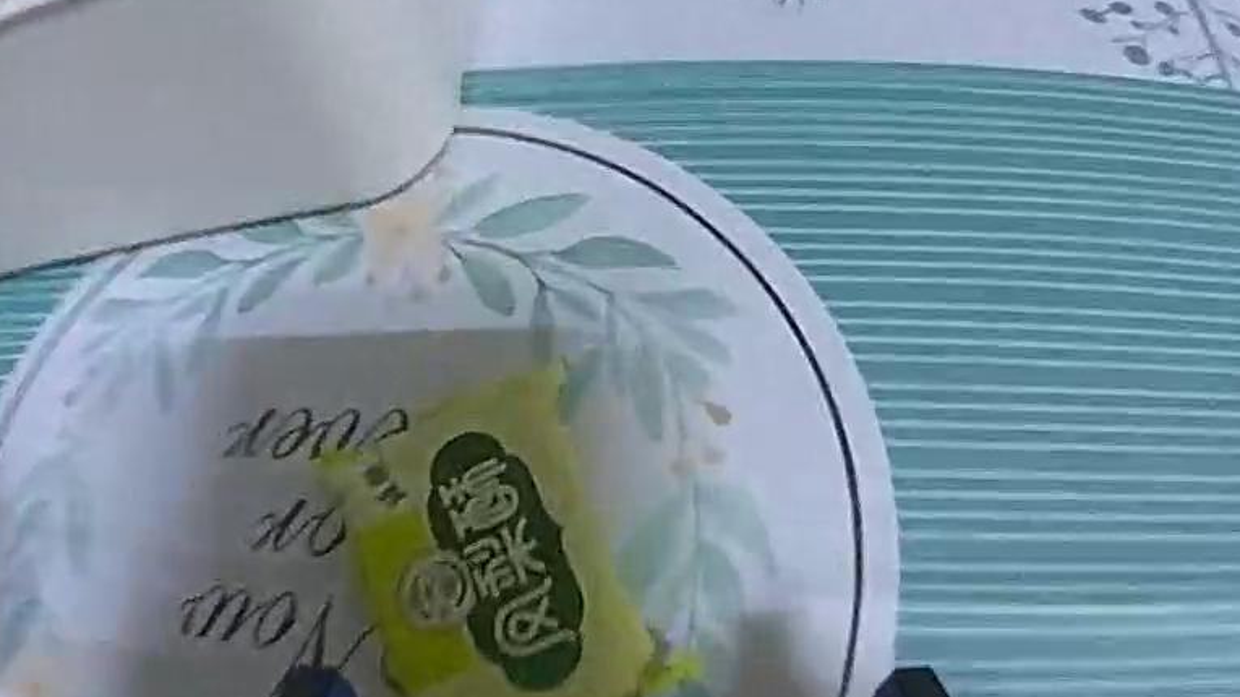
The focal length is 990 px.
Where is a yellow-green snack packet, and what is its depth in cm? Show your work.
Pixel: (514, 636)
Edges: (380, 634), (599, 532)
Size in the image = √((599 - 380)² + (634 - 532)²) = 242 px
True size ≈ 3.9 cm
Depth = focal length × true size / size in the image = 990 × 3.9 / 242 = 16.0 cm
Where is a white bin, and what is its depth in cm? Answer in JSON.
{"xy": [263, 65], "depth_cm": 15.7}
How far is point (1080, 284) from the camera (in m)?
0.176
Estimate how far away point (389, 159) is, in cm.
19.3
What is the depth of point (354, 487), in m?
0.164
